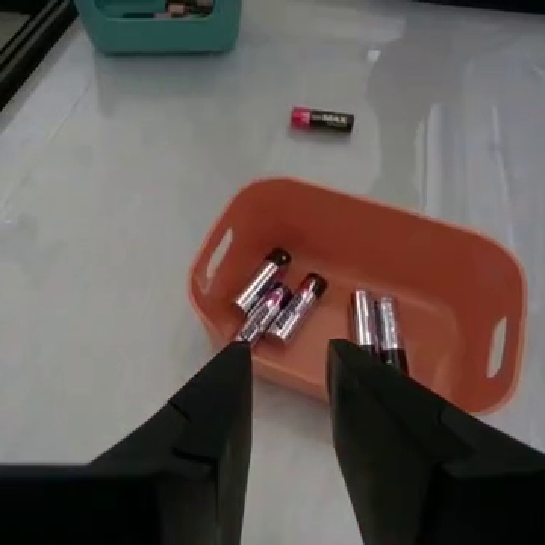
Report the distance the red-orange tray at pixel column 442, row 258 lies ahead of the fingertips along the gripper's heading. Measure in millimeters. about 158 millimeters
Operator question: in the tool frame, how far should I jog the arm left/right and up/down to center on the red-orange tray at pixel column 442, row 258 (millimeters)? right: 99 millimeters, down: 26 millimeters
